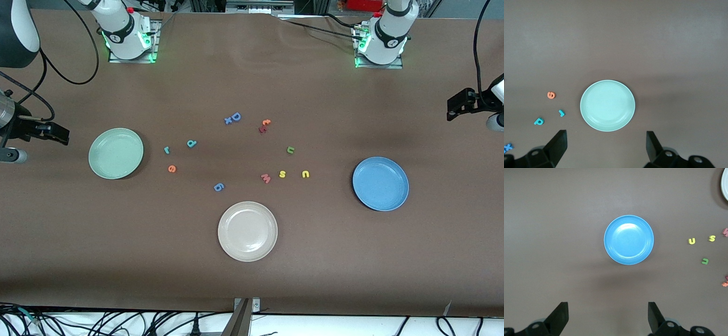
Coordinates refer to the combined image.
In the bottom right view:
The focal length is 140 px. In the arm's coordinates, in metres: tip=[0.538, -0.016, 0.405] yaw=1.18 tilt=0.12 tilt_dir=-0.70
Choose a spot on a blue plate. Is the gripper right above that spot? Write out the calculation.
Blue plate: at (629, 239)
Spot straight below the gripper: (618, 248)
Error right in the image ~ 0.045 m
Error up in the image ~ 0.038 m
Image right, in the arm's axes = (cos(yaw), sin(yaw)) = (cos(1.18), sin(1.18)) = (0.381, 0.925)
Image up, in the arm's axes = (-sin(yaw), cos(yaw)) = (-0.925, 0.381)
Move = error right * image right + error up * image up = 0.045 * (0.381, 0.925) + 0.038 * (-0.925, 0.381) = (-0.018, 0.056) m
New position = tip + move = (0.538, -0.016) + (-0.018, 0.056) = (0.520, 0.040) m
Distance to move = sqrt((-0.018)**2 + 0.056**2) = 0.059 m
Lined up (within 0.02 m)? 0.059 >= 0.02, so no
